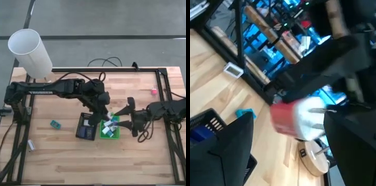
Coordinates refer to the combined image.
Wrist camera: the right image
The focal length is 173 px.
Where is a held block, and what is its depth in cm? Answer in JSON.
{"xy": [297, 119], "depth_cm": 12.4}
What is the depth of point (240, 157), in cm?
7.9
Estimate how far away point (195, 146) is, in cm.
6.4
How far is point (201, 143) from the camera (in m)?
0.066
